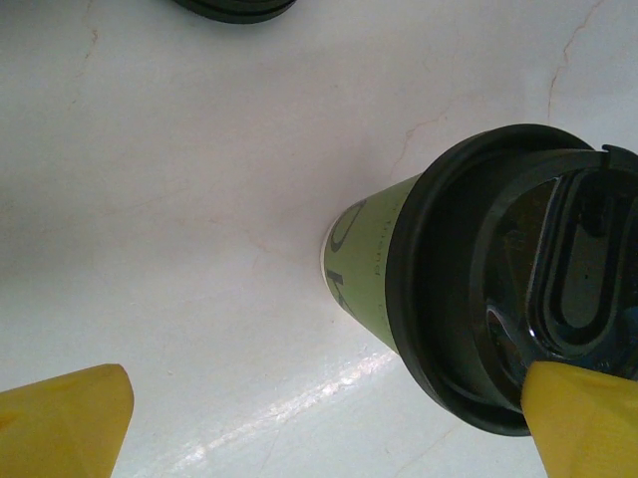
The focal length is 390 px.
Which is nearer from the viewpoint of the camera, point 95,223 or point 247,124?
point 95,223

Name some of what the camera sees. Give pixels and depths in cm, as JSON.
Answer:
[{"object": "round black plastic lid", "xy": [469, 300], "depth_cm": 9.1}]

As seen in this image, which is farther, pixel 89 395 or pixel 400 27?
pixel 400 27

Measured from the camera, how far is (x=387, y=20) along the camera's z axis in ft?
0.727

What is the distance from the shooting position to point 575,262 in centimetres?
9.8

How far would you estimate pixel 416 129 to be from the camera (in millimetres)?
226

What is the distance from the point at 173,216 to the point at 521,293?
0.149 metres

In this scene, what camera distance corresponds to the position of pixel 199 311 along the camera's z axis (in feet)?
0.613

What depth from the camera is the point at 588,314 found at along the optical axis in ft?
0.332

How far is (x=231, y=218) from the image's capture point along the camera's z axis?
192 mm

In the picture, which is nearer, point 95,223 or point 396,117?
point 95,223

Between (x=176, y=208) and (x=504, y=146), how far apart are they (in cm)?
14.1

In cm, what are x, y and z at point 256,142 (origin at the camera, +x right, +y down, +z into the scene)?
(-3.2, -4.8, 19.7)

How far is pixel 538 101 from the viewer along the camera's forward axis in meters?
0.257

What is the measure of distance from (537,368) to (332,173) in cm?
14.4

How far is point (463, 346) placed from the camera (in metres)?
0.094

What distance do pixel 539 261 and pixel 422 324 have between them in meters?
0.033

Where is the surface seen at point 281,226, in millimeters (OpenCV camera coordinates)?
(-19, -6, 200)
